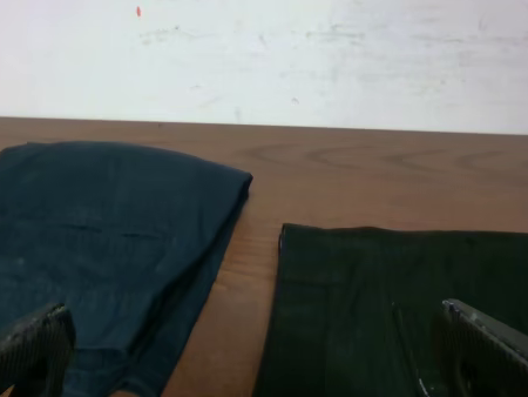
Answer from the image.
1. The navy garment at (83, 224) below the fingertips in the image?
No.
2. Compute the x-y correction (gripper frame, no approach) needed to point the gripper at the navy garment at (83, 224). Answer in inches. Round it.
6 inches to the left, then 4 inches down.
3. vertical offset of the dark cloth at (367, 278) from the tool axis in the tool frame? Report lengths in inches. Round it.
5 inches down.
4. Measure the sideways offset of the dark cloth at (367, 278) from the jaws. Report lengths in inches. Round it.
4 inches to the right.
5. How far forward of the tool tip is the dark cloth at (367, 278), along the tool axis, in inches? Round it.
7 inches.
